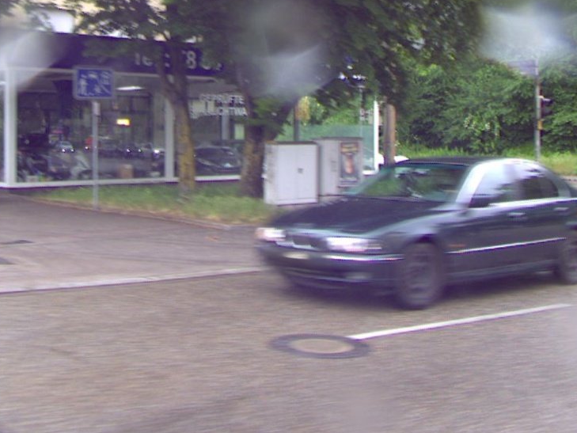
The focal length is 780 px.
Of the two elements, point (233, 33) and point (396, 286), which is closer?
point (396, 286)

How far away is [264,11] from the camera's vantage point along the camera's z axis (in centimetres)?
1422

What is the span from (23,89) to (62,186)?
16.9m

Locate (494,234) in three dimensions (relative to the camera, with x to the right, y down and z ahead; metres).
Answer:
(2.08, 0.16, 8.70)

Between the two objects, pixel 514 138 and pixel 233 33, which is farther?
pixel 514 138

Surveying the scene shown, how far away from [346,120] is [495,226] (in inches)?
1992

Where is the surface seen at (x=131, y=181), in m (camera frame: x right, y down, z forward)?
(-3.92, -0.81, 19.20)

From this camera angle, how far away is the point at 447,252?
8.29 meters

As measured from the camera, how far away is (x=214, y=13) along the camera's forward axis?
1508 centimetres

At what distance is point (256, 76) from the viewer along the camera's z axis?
16.6 meters

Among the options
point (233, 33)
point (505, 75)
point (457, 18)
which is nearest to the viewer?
point (233, 33)

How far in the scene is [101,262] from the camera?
373 inches

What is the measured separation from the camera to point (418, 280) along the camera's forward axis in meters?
8.10

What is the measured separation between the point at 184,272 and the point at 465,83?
43.2 m

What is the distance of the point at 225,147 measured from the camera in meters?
26.4

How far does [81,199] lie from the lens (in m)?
16.5

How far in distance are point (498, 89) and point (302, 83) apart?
121 ft

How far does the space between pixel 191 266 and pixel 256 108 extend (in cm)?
673

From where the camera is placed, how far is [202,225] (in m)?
13.2

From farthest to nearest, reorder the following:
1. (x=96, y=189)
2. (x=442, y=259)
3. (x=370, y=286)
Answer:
1. (x=96, y=189)
2. (x=370, y=286)
3. (x=442, y=259)

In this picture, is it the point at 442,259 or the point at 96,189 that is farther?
the point at 96,189

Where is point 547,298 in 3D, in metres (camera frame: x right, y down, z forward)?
(2.54, 0.76, 8.58)

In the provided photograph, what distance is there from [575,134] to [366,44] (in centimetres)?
3246
